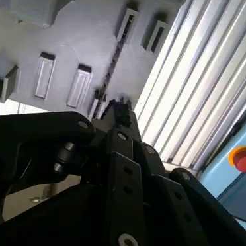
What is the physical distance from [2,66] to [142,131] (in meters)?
0.209

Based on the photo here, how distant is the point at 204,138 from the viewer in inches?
15.85

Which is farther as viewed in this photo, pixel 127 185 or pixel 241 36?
pixel 241 36

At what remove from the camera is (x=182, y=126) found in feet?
1.279

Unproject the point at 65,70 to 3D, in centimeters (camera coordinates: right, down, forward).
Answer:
(-7.2, -6.5, 32.5)

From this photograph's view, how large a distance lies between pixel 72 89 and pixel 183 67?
0.146 metres

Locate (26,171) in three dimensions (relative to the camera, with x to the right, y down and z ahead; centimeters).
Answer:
(-3.5, 1.8, 9.2)

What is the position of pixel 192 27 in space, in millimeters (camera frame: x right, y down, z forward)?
(83, -115, 320)

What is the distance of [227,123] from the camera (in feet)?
1.288

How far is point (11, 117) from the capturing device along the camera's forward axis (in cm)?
9.0

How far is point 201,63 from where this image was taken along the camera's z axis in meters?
0.344

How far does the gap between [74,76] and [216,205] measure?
262mm

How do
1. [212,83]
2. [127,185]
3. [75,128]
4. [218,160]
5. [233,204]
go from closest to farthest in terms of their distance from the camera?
[127,185] < [75,128] < [212,83] < [218,160] < [233,204]

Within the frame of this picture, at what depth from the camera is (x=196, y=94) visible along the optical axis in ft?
1.199

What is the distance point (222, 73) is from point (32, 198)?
43.8 cm

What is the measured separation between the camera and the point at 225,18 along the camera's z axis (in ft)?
1.045

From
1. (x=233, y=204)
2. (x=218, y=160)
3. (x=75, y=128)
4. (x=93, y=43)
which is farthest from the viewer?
(x=233, y=204)

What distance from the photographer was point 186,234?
7.4 cm

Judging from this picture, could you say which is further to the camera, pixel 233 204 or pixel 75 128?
pixel 233 204

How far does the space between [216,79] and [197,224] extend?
0.308m

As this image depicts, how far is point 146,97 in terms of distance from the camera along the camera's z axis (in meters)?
0.363

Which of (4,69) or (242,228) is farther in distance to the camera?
(4,69)

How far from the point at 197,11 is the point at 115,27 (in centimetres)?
9.8
